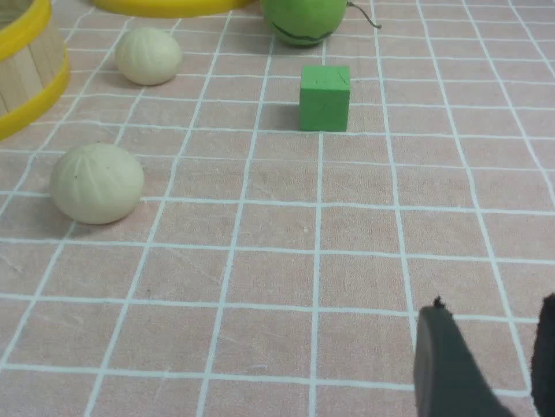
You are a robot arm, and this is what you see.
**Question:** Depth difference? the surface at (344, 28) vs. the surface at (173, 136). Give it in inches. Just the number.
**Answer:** 5.4

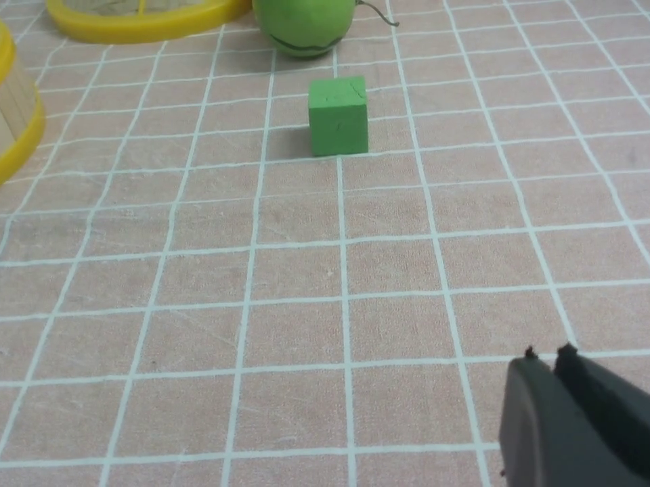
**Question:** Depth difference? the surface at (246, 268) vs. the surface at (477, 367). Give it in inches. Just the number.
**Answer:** 2.3

